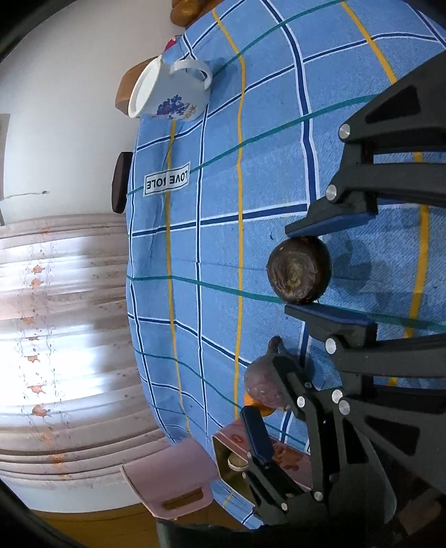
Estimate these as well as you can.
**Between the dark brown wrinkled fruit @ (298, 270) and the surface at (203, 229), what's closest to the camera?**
The dark brown wrinkled fruit @ (298, 270)

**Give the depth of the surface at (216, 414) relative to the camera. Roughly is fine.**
~28 centimetres

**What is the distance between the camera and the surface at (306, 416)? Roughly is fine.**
~9 centimetres

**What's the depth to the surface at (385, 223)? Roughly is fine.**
~10 centimetres

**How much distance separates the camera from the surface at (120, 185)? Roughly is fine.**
~155 centimetres

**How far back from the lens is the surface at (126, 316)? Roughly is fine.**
~126 centimetres

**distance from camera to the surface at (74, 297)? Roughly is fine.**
~114 centimetres

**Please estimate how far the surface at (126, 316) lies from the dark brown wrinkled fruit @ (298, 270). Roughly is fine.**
~142 centimetres

